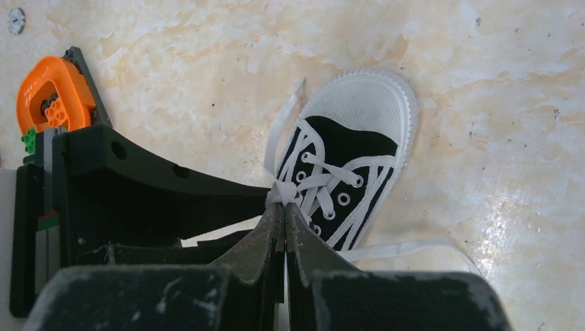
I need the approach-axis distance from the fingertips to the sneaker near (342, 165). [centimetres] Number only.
5.8
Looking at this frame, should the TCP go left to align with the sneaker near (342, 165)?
No.
